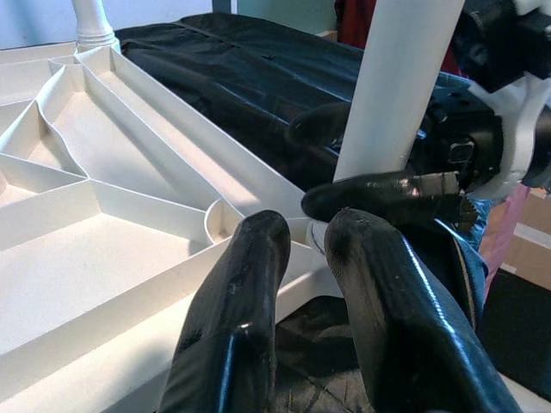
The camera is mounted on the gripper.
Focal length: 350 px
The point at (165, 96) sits 36.4 centimetres from the camera.
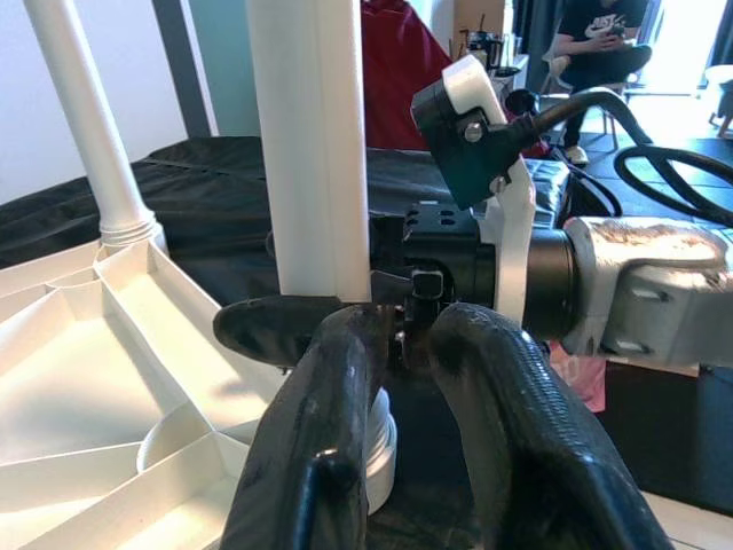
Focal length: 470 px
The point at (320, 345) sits 7.6 centimetres from the camera.
